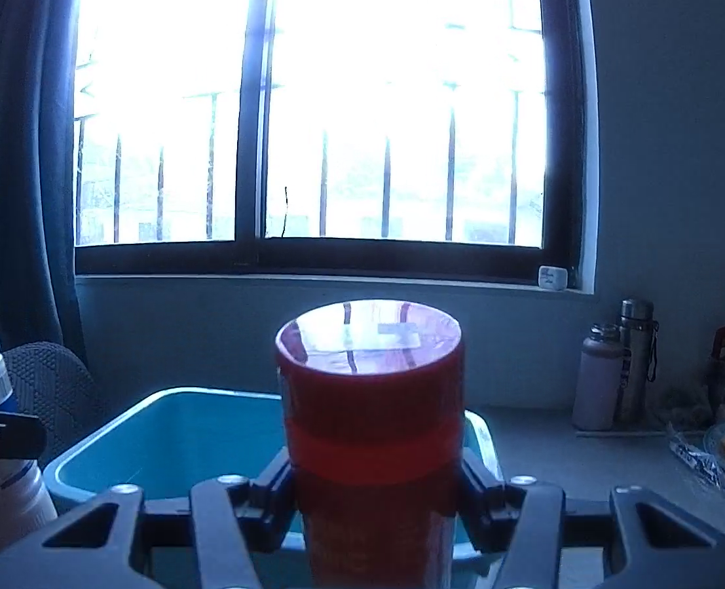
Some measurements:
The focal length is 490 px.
<question>Can you tell how far the grey table near (615, 467) is from the camera? Report lengths in millimeters. Use a full sentence.</question>
<answer>Looking through the camera, the grey table near (615, 467) is about 657 millimeters away.</answer>
<question>Could you work out the distance between point (543, 572) and point (564, 133)? Report lengths in millimeters. Use a full sentence.</question>
<answer>The vector from point (543, 572) to point (564, 133) has a length of 1093 millimeters.</answer>
<question>Find the red jar and give the pixel.</question>
<answer>(371, 428)</answer>
